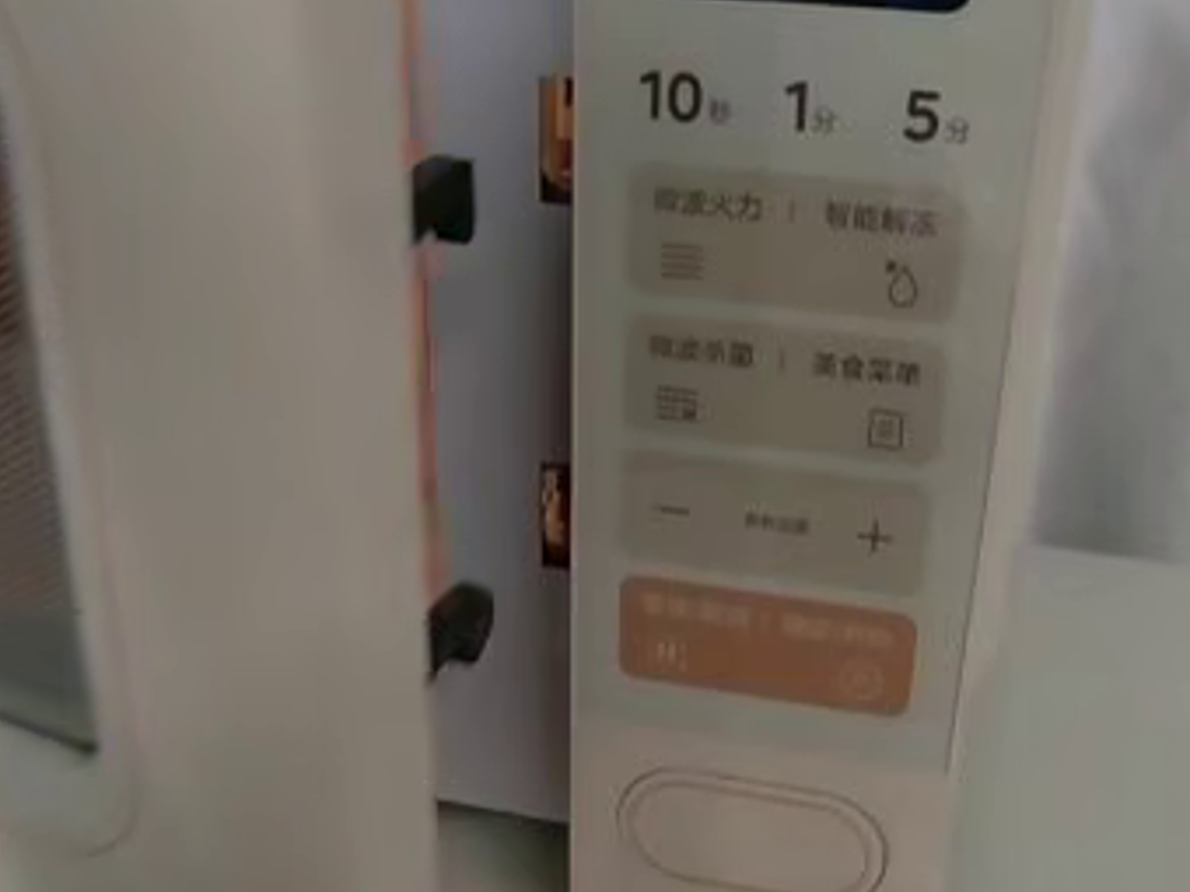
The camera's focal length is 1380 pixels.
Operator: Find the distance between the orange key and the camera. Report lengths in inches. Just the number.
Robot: 10.7
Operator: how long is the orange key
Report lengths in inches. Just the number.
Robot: 2.3
